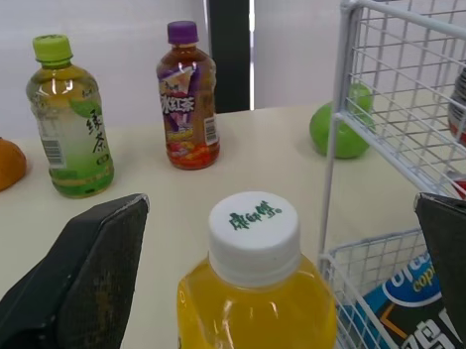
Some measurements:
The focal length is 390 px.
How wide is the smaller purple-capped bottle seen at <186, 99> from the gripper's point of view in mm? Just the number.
57
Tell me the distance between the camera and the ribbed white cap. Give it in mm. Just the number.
122
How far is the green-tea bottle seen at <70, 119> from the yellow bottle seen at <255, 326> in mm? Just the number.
308
